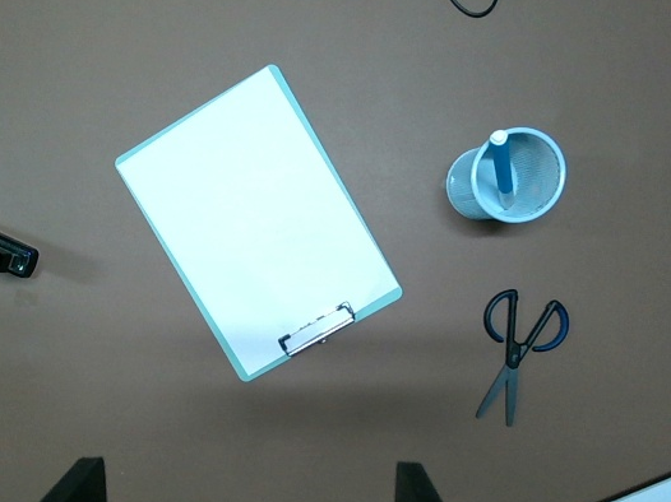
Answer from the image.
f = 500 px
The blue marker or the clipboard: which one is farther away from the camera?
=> the clipboard
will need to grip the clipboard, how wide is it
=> 224 millimeters
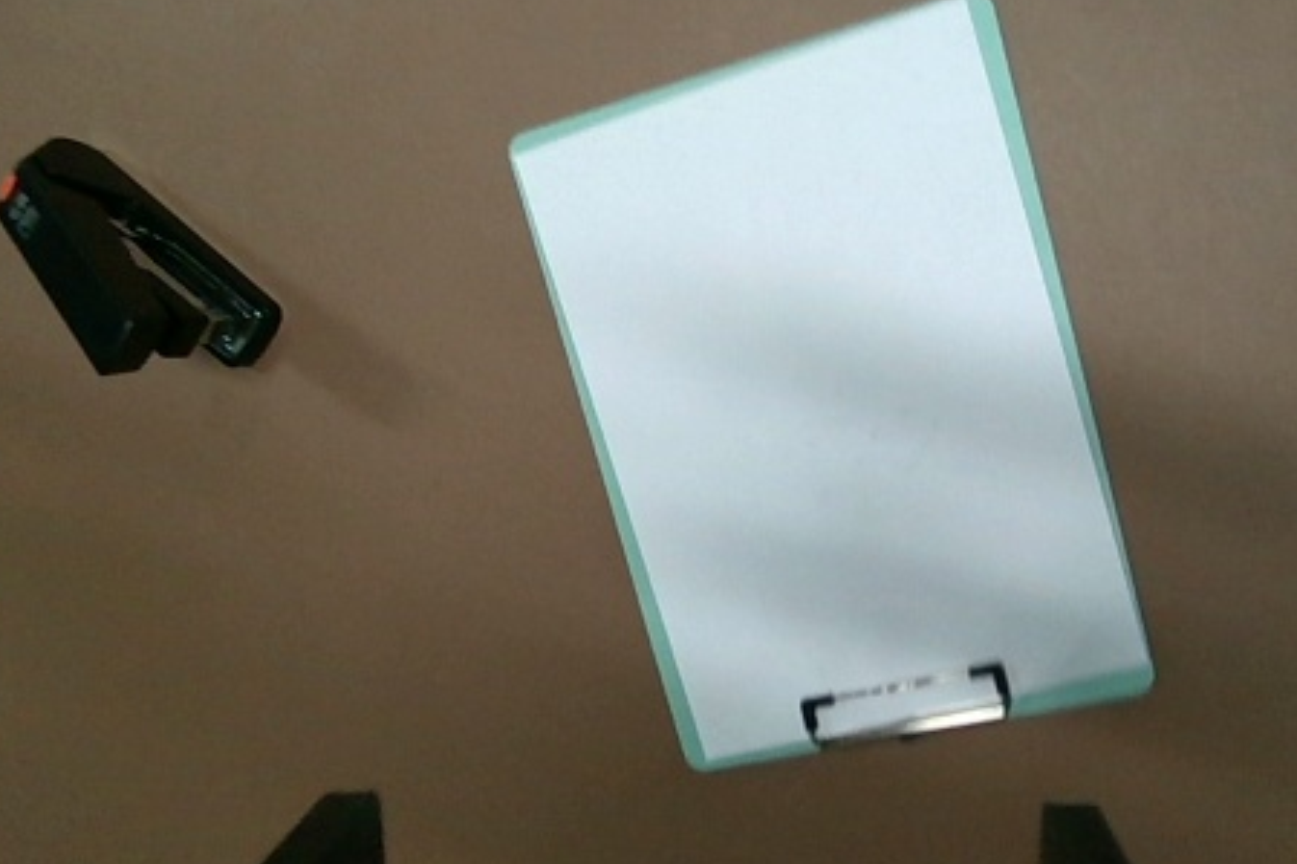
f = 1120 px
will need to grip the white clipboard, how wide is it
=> 220 millimeters
